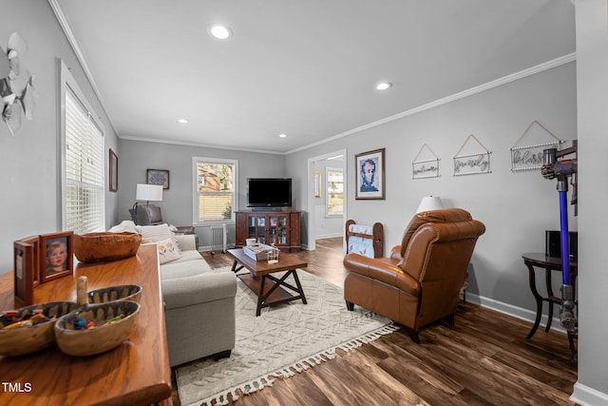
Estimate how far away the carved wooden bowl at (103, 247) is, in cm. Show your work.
Endpoints: (73, 249), (141, 243)
True span ≈ 32.7 cm
Span in the image = √((141 − 73)² + (249 − 243)²) = 68 px
Focal length ≈ 250 px
Depth = focal length × true span / span in the image = 250 × 32.7 / 68 = 120.2 cm
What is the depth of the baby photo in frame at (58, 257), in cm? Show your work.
Endpoints: (56, 232), (56, 278)
True span ≈ 16.7 cm
Span in the image = 278 − 232 = 46 px
Depth = focal length × true span / span in the image = 250 × 16.7 / 46 = 90.8 cm
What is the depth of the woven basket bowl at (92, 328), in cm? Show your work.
Endpoints: (53, 331), (137, 319)
True span ≈ 17.1 cm
Span in the image = √((137 − 53)² + (331 − 319)²) = 85 px
Depth = focal length × true span / span in the image = 250 × 17.1 / 85 = 50.3 cm
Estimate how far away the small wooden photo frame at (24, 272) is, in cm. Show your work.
Endpoints: (26, 238), (26, 306)
True span ≈ 19.4 cm
Span in the image = 306 − 238 = 68 px
Depth = focal length × true span / span in the image = 250 × 19.4 / 68 = 71.3 cm
